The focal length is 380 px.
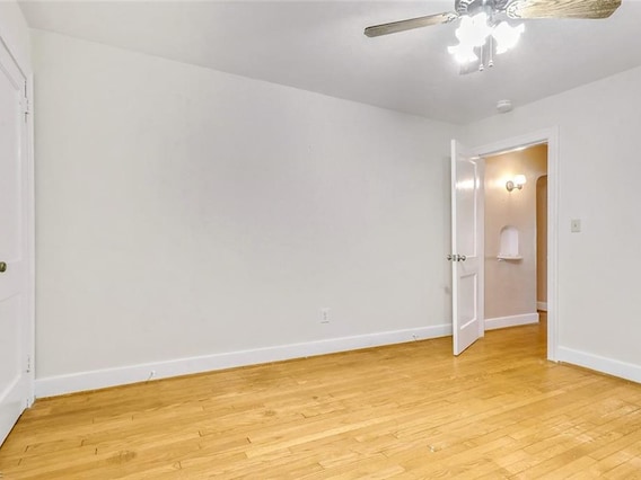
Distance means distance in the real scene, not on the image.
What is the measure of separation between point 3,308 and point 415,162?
357cm

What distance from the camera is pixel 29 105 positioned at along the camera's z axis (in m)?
2.37

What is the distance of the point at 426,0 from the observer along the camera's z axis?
2048 millimetres

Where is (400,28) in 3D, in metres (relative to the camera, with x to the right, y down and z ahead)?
(0.39, -1.03, 1.84)

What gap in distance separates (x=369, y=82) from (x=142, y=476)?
10.0 ft

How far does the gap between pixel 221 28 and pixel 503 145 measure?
2.90 m

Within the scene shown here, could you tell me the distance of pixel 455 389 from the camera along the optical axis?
266cm

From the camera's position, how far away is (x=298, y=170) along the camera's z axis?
11.1 ft

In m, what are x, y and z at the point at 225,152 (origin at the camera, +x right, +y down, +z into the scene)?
(-0.77, -0.71, 3.07)

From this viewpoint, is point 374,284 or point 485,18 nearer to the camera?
point 485,18

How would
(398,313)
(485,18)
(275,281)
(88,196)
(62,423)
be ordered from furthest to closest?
(398,313), (275,281), (88,196), (62,423), (485,18)

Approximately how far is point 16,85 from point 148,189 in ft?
3.07

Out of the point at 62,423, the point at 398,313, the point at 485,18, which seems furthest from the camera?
the point at 398,313

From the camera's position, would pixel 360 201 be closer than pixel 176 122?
No

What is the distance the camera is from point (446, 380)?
284 centimetres

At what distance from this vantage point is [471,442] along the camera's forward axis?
1941 millimetres

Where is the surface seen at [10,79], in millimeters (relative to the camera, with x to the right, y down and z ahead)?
(-1675, -870, 2064)

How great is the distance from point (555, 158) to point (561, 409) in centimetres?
214

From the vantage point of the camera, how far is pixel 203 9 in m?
2.21

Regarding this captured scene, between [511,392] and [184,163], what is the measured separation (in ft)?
9.50

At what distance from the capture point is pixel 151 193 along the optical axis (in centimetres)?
281

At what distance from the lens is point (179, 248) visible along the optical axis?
9.50ft

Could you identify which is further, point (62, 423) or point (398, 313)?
point (398, 313)
